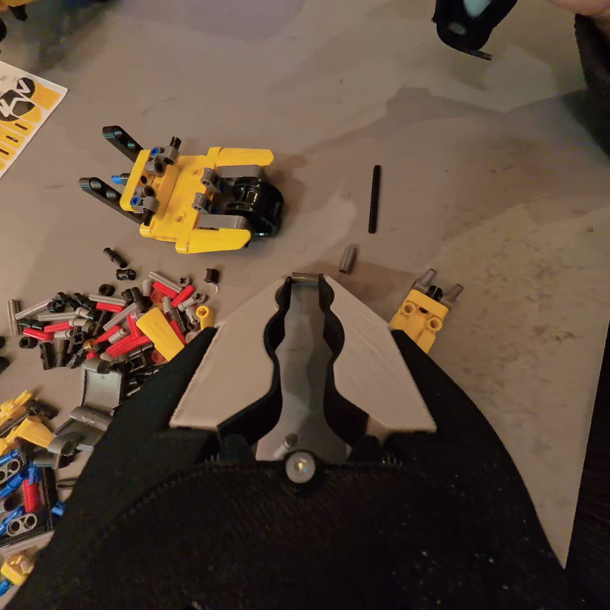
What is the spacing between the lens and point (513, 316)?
149 millimetres

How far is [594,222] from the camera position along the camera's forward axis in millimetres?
157

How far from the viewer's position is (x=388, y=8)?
0.196 m

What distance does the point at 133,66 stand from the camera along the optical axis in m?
0.195

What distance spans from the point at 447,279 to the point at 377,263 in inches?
1.68

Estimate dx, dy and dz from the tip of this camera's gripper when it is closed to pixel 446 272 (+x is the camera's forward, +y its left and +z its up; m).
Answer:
(0.003, -0.086, 0.005)

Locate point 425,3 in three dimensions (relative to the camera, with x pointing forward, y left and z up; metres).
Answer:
(0.196, -0.092, 0.230)

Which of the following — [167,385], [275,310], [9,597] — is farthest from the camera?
[9,597]

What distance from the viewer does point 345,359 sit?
0.271 ft

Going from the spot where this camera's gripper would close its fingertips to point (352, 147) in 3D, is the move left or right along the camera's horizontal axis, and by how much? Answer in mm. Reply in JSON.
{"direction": "right", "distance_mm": 33}

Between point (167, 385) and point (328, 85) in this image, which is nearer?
point (167, 385)

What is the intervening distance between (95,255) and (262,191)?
0.394ft

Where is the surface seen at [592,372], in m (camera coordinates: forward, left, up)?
(0.141, -0.158, -0.037)

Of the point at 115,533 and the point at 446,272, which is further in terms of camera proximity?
the point at 446,272

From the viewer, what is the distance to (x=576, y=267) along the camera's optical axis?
15.2cm

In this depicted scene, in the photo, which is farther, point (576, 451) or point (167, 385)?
point (576, 451)

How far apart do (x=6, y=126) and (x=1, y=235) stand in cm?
8.7

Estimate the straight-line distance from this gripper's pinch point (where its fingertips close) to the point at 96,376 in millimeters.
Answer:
128

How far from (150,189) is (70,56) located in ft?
0.553

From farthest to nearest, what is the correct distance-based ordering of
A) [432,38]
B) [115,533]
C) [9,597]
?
[432,38]
[9,597]
[115,533]

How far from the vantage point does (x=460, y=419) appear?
65 mm

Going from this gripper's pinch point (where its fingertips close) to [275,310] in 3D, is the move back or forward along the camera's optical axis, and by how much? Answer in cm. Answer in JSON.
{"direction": "back", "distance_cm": 4.9}

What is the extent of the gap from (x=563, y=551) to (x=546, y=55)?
12.07 inches

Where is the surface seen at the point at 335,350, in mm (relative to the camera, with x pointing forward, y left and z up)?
(105, -13, -19)

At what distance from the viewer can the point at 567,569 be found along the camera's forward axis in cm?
12.4

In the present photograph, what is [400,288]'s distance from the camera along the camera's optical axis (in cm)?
15.5

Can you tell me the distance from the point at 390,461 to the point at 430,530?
0.018 metres
